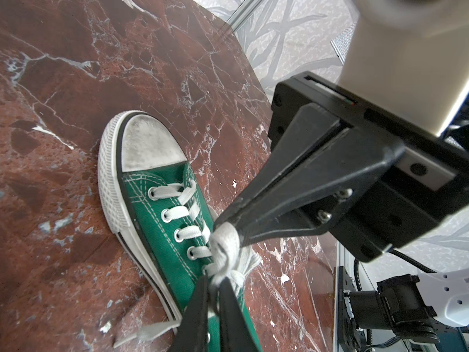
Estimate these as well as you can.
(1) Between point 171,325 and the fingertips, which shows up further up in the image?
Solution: the fingertips
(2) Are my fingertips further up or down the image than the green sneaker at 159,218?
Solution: down
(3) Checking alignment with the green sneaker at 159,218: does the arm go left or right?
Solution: left
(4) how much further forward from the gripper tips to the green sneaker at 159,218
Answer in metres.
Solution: around 0.056 m
